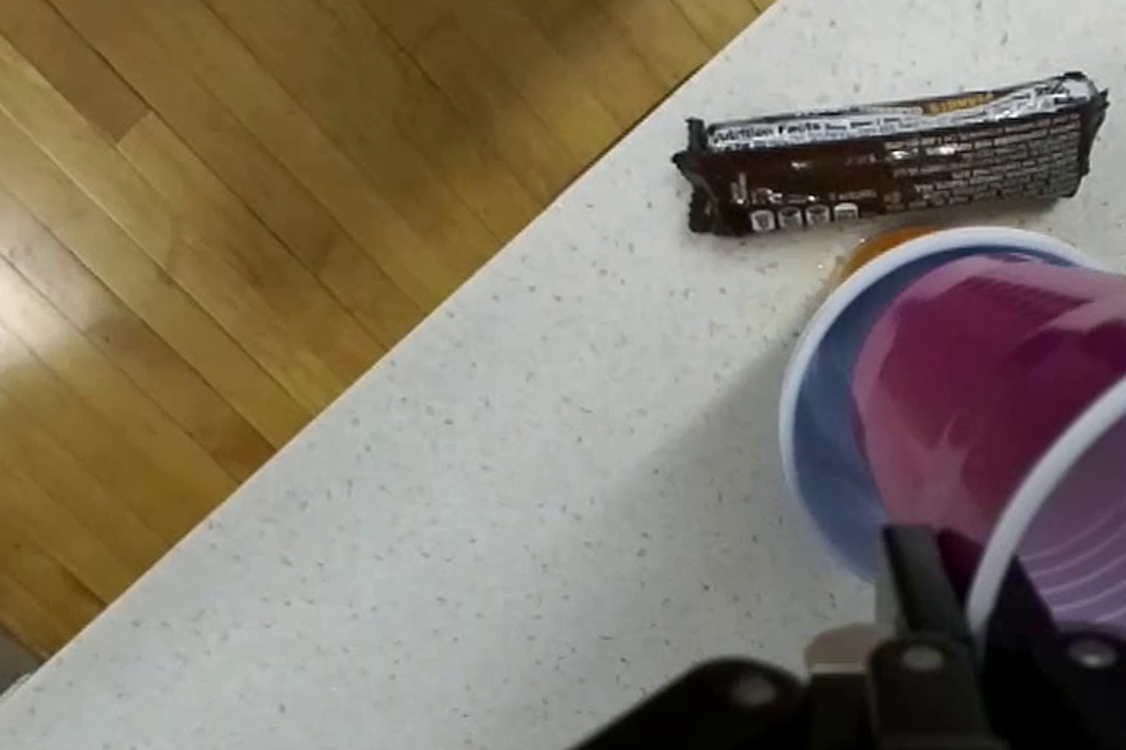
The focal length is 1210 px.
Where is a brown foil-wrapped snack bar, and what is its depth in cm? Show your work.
Pixel: (789, 171)
Edge pixels: (690, 181), (1095, 132)
Size in the image = sqrt((1095 - 690)**2 + (181 - 132)**2) = 408 px
True size ~ 12.1 cm
Depth = focal length * true size / size in the image = 1210 * 12.1 / 408 = 35.9 cm
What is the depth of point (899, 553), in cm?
15.7
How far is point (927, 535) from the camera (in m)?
0.162
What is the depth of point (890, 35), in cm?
36.6
